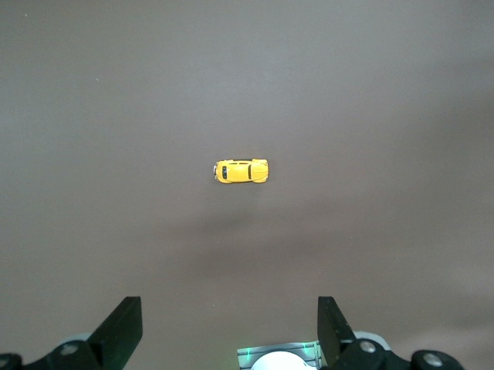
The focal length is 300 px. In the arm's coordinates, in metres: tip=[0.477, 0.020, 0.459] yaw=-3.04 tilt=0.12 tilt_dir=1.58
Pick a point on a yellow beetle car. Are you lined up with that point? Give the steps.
Yellow beetle car: pixel (230, 171)
Where the gripper would land: (246, 173)
Gap right in the image ≈ -0.032 m
Gap up in the image ≈ 0.005 m
Image right, in the arm's axes = (cos(yaw), sin(yaw)) = (cos(-3.04), sin(-3.04)) = (-0.995, -0.101)
Image up, in the arm's axes = (-sin(yaw), cos(yaw)) = (0.101, -0.995)
Move = gap right × image right + gap up × image up = -0.032 × (-0.995, -0.101) + 0.005 × (0.101, -0.995) = (0.032, -0.002) m
Target = tip + move = (0.477, 0.020) + (0.032, -0.002) = (0.509, 0.018) m
Length of the move = √(0.032² + (-0.002)²) = 0.032 m
Lined up (within 0.02 m)? 0.032 ≥ 0.02, so no
